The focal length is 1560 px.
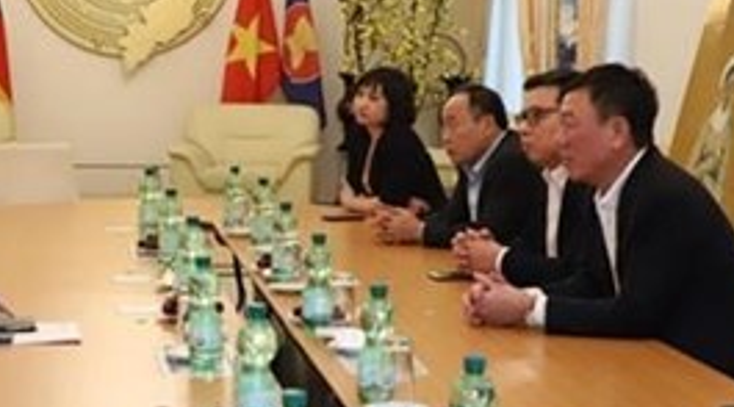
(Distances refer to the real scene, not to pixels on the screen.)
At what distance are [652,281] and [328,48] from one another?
7.78 m

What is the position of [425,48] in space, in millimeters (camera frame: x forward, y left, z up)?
(10102, -377, 1007)

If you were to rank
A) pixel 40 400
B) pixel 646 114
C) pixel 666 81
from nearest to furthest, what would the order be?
1. pixel 40 400
2. pixel 646 114
3. pixel 666 81

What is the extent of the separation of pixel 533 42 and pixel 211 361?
664 centimetres

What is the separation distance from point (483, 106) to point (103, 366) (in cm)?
264

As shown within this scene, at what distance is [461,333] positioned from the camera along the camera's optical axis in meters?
3.61

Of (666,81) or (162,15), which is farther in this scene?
(162,15)

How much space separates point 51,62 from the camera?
35.5ft

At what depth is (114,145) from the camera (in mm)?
10925

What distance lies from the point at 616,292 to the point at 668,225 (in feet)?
1.03

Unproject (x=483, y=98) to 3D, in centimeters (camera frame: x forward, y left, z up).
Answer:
(559, -42, 38)

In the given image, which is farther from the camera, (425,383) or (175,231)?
(175,231)

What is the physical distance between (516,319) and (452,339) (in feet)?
0.65

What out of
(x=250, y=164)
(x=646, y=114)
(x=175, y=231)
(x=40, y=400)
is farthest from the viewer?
(x=250, y=164)

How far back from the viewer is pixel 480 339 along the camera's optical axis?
3532mm

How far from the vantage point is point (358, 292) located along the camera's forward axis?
13.9 ft

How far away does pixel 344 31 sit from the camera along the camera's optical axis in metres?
10.8

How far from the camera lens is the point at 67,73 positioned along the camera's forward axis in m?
10.8

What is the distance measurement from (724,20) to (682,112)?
501 millimetres

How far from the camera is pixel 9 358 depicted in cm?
328

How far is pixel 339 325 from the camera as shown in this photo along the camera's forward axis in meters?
3.62

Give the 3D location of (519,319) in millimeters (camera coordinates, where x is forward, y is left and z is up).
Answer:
(3646, -356, -272)

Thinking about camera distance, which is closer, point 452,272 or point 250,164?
point 452,272
